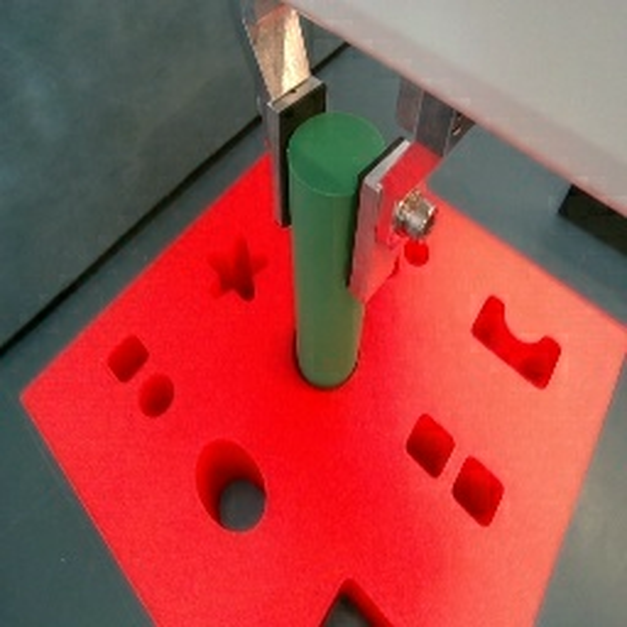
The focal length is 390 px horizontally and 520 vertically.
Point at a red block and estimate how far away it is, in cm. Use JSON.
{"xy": [187, 385], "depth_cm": 19.4}
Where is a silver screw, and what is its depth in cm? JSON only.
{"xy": [415, 216], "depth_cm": 11.1}
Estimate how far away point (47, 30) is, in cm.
26.5
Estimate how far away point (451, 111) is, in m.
0.10
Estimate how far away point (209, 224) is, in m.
0.24
